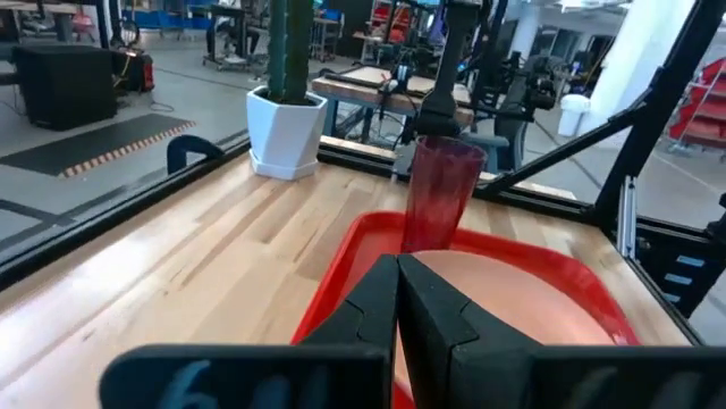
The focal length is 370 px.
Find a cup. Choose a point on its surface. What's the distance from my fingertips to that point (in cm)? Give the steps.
Where the fingertips would meet: at (399, 272), depth ~ 11.0 cm
Cup: at (447, 164), depth ~ 43.3 cm
Ahead = object depth - fingertip depth = 43.3 - 11.0 = 32.3 cm
Right of the fingertips ~ 8.6 cm
Down from the fingertips ~ -7.1 cm
Distance = sqrt(ahead**2 + right**2 + down**2) = sqrt(32.3**2 + 8.6**2 + (-7.1)**2) = 34.2 cm
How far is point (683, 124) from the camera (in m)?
4.773
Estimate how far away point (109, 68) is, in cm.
315.2
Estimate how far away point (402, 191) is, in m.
0.725
